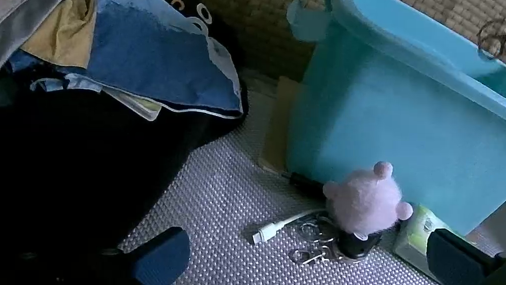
<question>how wide would u say the pink plush toy is</question>
<answer>Maybe 5.3 centimetres.</answer>
<question>Tell me the distance from the camera to the turquoise bin.</question>
<answer>Around 25.7 centimetres.</answer>
